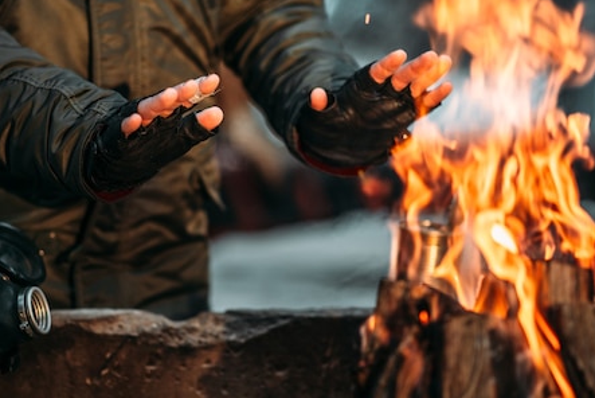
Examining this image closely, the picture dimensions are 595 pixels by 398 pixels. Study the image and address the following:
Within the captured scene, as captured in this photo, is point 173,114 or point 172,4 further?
point 172,4

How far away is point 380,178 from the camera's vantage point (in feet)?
29.3

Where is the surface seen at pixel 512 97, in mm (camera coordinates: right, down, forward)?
(570, -269, 3251)

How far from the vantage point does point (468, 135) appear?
4003mm

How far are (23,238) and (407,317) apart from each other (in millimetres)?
1083

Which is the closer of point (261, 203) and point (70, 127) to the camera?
point (70, 127)

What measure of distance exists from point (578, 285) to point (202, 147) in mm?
1412

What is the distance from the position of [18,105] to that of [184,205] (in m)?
0.81

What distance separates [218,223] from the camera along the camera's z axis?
8.81 m

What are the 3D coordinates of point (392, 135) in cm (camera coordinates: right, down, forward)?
(25, -17, 321)

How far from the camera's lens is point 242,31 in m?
3.63

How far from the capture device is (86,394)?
122 inches

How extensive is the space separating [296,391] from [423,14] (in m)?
4.20

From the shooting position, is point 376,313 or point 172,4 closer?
point 376,313

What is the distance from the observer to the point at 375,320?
2.46m

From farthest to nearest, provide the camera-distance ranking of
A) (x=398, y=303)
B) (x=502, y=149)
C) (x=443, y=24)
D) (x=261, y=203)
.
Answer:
(x=261, y=203) → (x=443, y=24) → (x=502, y=149) → (x=398, y=303)

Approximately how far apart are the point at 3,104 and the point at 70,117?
206mm

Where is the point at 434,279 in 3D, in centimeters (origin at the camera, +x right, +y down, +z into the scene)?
(31, 18, 280)

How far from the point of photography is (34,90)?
2.81 metres

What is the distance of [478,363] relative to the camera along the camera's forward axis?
2.29m

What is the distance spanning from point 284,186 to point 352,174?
5.34 metres

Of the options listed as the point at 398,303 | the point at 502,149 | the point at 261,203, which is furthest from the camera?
the point at 261,203

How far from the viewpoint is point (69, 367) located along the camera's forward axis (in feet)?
10.1
